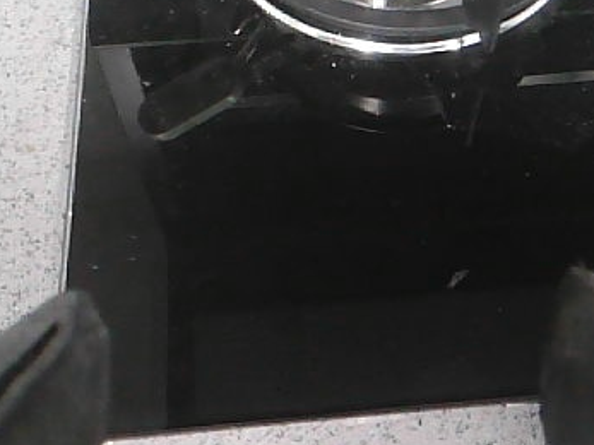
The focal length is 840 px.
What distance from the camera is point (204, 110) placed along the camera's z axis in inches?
14.10

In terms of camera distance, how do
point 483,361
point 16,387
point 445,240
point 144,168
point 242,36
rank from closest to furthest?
point 16,387 → point 483,361 → point 445,240 → point 144,168 → point 242,36

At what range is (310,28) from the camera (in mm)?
369

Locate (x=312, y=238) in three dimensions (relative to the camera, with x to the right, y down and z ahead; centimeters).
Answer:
(0.6, 0.6, 32.7)

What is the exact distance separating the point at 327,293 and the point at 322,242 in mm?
21

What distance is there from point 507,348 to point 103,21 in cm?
22.9

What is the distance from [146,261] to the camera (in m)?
0.326

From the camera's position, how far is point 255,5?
0.381 meters

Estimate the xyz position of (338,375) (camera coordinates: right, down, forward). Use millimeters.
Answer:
(15, 54, 302)

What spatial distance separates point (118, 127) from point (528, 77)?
0.176 metres

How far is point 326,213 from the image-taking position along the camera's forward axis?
332 millimetres

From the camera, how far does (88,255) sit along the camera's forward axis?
1.079 ft

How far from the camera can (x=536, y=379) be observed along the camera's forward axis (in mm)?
297

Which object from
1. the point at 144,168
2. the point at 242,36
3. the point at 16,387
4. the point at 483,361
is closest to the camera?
the point at 16,387

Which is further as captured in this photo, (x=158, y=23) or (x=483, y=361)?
(x=158, y=23)

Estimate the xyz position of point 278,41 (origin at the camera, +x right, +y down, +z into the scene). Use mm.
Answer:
(-9, -81, 373)

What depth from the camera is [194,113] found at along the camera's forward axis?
1.173 feet

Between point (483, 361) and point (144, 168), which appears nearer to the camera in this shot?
point (483, 361)

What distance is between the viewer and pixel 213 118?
356 mm

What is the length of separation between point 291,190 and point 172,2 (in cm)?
11.7

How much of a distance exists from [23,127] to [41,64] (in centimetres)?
3.4

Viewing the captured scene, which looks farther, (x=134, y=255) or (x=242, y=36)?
(x=242, y=36)

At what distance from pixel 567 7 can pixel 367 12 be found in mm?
95
